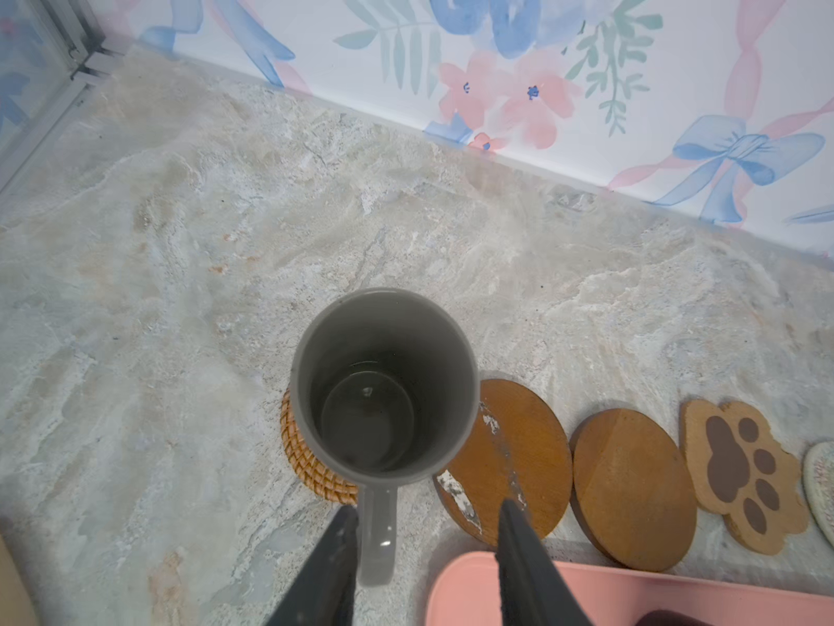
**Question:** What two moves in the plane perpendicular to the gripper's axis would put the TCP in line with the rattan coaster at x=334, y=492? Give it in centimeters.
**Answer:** Aligning the claw with the rattan coaster at x=334, y=492 in the tool frame takes 5.6 cm left and 11.0 cm down.

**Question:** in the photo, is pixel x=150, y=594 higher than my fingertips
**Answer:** No.

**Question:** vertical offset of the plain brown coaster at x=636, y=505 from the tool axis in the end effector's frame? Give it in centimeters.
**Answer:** In the end effector's frame, the vertical correction needed to align with the plain brown coaster at x=636, y=505 is 14.8 cm down.

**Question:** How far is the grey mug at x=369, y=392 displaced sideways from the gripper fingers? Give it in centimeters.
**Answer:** For the grey mug at x=369, y=392: 3.6 cm left.

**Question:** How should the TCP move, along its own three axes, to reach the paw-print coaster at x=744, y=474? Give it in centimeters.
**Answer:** In the end effector's own frame, reaching the paw-print coaster at x=744, y=474 takes a move of 28.1 cm right, 15.8 cm down and 15.0 cm forward.

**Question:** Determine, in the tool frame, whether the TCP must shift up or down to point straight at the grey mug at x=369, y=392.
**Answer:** To aim directly at the grey mug at x=369, y=392, the end effector must shift, in its own frame, down.

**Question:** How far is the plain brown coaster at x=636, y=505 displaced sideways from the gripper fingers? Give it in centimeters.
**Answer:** For the plain brown coaster at x=636, y=505: 16.5 cm right.

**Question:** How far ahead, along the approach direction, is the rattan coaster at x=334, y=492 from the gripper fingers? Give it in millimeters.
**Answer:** Around 99 mm forward.

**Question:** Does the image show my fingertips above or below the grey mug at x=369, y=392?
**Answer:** The fingertips appear below the grey mug at x=369, y=392 in the image.

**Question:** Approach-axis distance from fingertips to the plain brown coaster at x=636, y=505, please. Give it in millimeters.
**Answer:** 116 mm.

